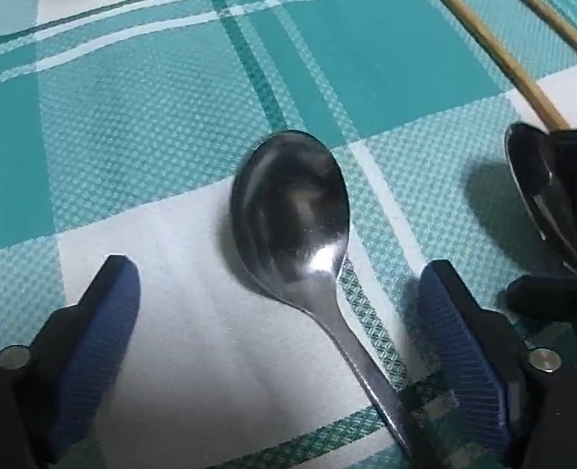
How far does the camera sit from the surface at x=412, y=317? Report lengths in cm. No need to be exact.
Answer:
approximately 12cm
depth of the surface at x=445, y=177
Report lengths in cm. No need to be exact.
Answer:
approximately 14cm
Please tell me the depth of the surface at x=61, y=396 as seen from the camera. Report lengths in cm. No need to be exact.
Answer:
approximately 7cm
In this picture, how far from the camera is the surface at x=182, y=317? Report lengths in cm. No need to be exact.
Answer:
approximately 12cm
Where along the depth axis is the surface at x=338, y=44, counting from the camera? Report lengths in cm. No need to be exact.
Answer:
approximately 16cm
